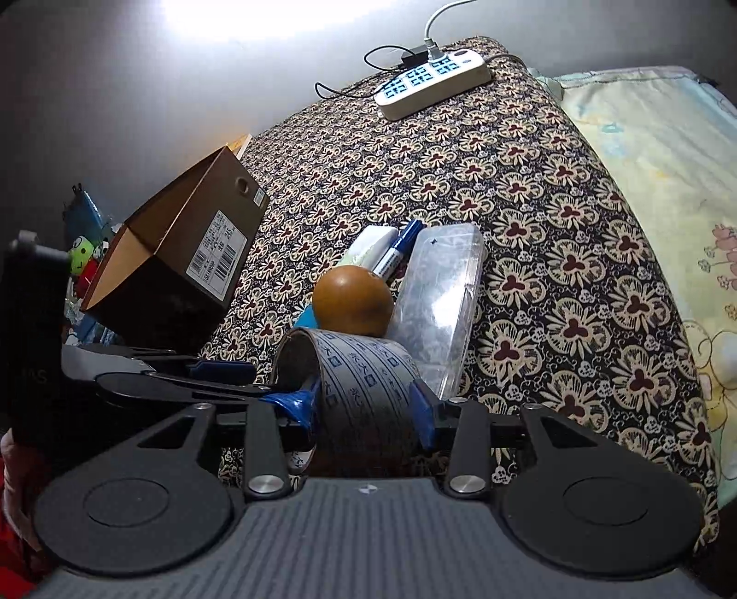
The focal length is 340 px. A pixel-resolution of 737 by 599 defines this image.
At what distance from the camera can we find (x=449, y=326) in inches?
7.77

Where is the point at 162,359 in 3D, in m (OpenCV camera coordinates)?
(-0.139, 0.040, 0.198)

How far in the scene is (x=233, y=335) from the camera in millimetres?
335

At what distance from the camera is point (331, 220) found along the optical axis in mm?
348

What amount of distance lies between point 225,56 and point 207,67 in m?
0.053

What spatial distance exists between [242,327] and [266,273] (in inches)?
2.54

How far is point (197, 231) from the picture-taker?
1.134ft

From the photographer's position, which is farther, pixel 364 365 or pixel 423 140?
pixel 423 140

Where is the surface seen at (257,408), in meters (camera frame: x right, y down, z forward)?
(-0.031, 0.030, 0.088)

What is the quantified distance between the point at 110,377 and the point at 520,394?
23.2cm

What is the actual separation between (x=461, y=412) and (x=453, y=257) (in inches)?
5.90

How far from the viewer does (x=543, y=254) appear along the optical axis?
0.720 feet

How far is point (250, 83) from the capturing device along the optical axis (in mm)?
608

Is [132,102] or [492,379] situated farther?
[132,102]

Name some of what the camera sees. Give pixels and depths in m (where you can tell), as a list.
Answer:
- pale yellow sheet (654,152)
- plain grey wall (114,92): 0.555 m

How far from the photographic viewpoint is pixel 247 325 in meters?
0.332

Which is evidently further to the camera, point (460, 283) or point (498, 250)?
point (498, 250)

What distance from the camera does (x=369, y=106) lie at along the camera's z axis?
1.495 ft
